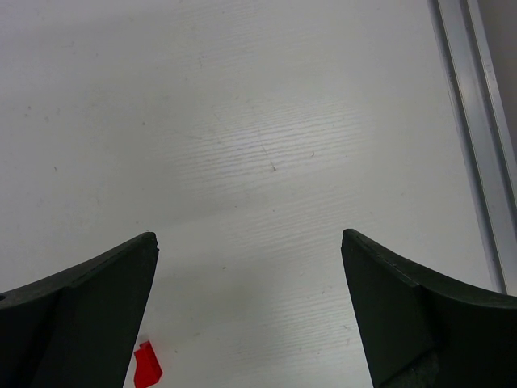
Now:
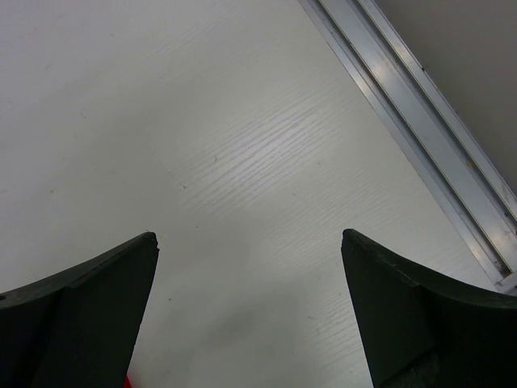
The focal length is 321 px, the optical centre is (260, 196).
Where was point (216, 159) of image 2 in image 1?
[313, 155]
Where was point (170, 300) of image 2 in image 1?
[223, 268]
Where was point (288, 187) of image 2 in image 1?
[368, 205]
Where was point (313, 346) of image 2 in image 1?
[339, 352]
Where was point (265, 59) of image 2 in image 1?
[388, 81]
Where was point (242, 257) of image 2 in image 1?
[305, 252]
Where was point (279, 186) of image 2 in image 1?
[360, 200]
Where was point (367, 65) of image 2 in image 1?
[469, 122]
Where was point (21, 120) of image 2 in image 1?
[136, 42]
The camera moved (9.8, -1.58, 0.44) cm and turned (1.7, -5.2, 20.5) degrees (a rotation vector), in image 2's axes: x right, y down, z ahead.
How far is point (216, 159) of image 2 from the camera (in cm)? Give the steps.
Same point in image 1: (313, 155)
Lens distortion: small
With the camera's turn undone = (313, 155) rotated by (-1.7, 5.2, -20.5) degrees = (326, 142)
Parallax in x = 326 - 216 = 110 px
Pixels from centre = 326 - 260 = 66 px
Depth = (focal length × move right - pixels from centre × move ahead) / parallax = (321 × 9.8 - 66 × 0.44) / 110 = (3145.8 - 29.04) / 110 = 3116.76 / 110 = 28.3 cm
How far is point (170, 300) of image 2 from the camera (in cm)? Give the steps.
Same point in image 1: (223, 268)
Lens distortion: small
With the camera's turn undone = (223, 268) rotated by (-1.7, 5.2, -20.5) degrees = (281, 281)
Parallax in x = 281 - 170 = 111 px
Pixels from centre = 281 - 260 = 21 px
Depth = (focal length × move right - pixels from centre × move ahead) / parallax = (321 × 9.8 - 21 × 0.44) / 111 = (3145.8 - 9.24) / 111 = 3136.56 / 111 = 28.3 cm
